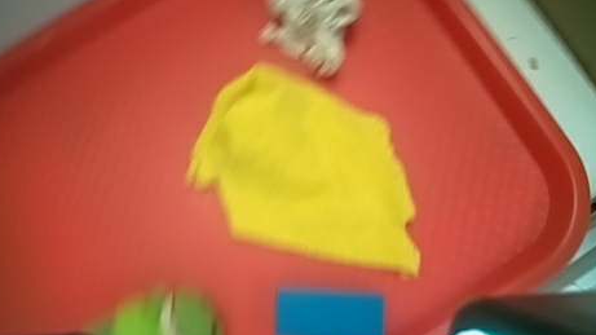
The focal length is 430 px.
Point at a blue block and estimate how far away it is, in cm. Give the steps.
Position in the image: (331, 317)
Edge pixels: (277, 315), (384, 323)
Apparent span = sqrt((384 - 277)**2 + (323 - 315)**2) = 107 px
True span ~ 6.7 cm
Distance from the camera = focal length * true span / apparent span = 430 * 6.7 / 107 = 26.9 cm
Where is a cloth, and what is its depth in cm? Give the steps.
Position in the image: (304, 172)
Edge pixels: (203, 128), (412, 221)
Apparent span = sqrt((412 - 203)**2 + (221 - 128)**2) = 229 px
True span ~ 15.3 cm
Distance from the camera = focal length * true span / apparent span = 430 * 15.3 / 229 = 28.7 cm
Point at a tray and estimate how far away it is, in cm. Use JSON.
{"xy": [40, 172], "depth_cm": 29.9}
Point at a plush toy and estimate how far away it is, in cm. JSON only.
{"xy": [160, 333], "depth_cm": 25.6}
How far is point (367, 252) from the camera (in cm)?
27.6
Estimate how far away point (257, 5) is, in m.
0.307
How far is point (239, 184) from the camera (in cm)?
28.6
